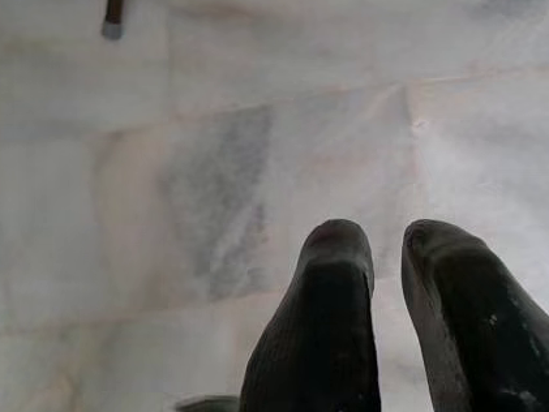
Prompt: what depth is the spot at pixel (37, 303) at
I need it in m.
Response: 0.776 meters

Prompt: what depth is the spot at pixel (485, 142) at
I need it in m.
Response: 0.646 meters

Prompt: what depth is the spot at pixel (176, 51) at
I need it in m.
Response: 0.799 meters

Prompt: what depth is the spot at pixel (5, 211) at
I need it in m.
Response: 0.839 meters

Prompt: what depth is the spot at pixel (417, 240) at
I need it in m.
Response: 0.090 meters

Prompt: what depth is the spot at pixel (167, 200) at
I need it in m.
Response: 0.740 meters

